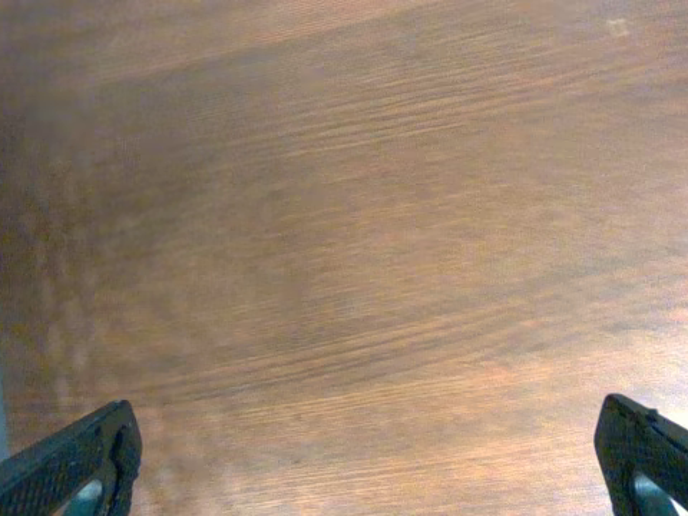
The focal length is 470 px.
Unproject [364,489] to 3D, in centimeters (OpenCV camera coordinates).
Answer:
(1.4, 15.4, 30.8)

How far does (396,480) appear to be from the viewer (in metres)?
0.305

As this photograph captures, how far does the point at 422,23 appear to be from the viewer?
36.5 cm

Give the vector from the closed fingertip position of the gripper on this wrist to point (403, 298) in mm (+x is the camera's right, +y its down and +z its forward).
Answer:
(38, -5, 232)

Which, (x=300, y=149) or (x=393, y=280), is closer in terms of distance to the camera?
(x=393, y=280)

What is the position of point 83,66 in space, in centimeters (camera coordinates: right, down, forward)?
(-22.7, -16.7, 41.8)

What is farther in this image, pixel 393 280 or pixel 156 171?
pixel 156 171

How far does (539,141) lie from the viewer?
330mm

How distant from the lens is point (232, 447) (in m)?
0.330

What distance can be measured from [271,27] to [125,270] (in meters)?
0.230

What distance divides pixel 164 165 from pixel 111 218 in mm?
60

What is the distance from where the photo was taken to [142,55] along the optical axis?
1.342 ft

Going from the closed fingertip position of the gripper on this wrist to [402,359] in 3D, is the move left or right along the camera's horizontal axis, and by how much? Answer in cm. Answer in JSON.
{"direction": "right", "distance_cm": 3.6}

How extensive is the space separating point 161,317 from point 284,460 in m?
0.141

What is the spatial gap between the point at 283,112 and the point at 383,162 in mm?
93

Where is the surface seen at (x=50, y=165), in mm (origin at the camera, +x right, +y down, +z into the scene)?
(-247, -78, 405)

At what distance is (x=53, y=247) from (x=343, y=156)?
0.247 metres

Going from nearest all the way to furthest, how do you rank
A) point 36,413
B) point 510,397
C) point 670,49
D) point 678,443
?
point 678,443, point 510,397, point 670,49, point 36,413

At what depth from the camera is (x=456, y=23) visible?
1.179ft

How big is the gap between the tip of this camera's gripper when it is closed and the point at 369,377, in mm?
232

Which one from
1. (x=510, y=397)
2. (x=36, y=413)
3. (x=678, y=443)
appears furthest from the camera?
(x=36, y=413)

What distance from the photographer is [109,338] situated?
1.194 feet

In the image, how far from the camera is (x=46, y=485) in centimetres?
7.2

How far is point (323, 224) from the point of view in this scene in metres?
0.349

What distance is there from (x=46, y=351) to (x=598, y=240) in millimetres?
419

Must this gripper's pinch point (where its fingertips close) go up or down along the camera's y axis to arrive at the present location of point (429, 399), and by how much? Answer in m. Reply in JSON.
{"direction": "down", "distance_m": 0.061}

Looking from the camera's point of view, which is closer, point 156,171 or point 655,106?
point 655,106
